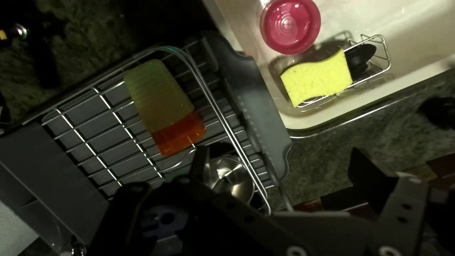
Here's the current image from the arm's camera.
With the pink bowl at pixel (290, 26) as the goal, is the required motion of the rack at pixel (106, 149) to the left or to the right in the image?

right

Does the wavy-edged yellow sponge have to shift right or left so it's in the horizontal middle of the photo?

left

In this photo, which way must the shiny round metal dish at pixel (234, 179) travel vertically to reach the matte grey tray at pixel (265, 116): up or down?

up

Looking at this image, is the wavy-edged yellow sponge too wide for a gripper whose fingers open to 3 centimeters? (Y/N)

Y

